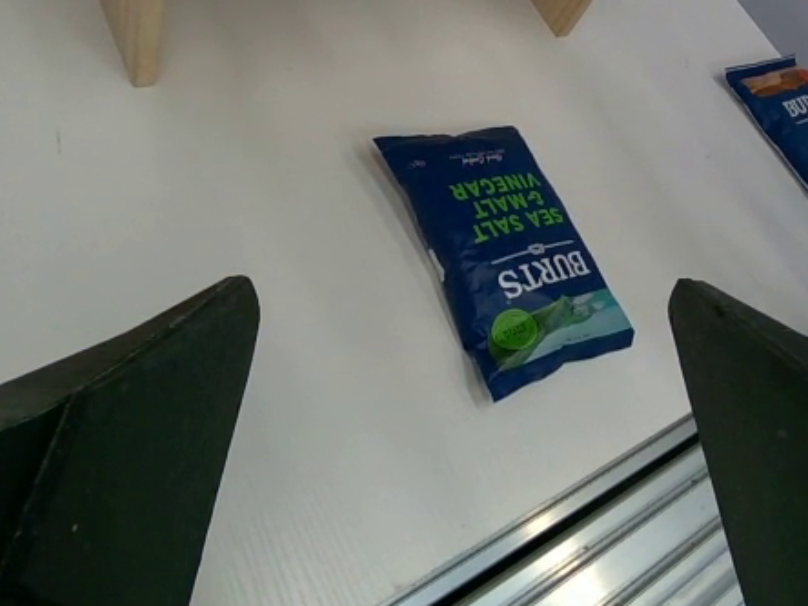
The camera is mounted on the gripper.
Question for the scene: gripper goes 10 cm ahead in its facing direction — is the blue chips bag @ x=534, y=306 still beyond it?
Yes.
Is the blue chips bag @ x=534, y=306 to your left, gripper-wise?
No.
